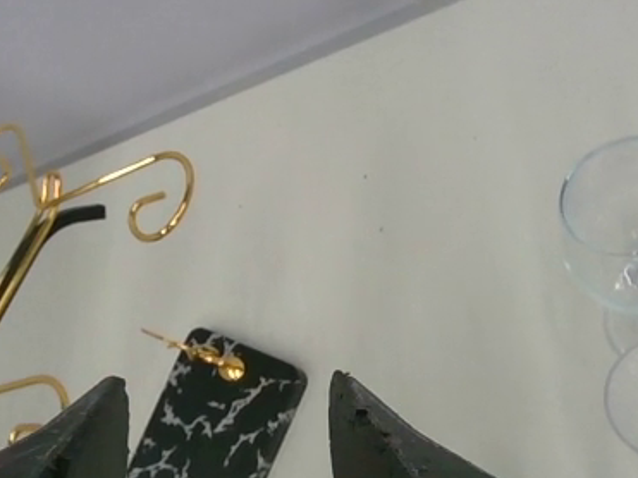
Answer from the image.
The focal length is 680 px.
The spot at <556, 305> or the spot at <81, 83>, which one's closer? The spot at <556, 305>
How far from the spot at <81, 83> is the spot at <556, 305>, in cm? 60.3 centimetres
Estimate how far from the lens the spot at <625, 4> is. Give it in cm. 60.3 centimetres
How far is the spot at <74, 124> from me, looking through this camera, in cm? 88.5 centimetres
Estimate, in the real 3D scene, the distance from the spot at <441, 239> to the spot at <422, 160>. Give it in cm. 8.4 centimetres
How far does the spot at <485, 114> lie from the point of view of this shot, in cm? 62.3 centimetres
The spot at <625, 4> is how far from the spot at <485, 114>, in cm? 13.7 centimetres
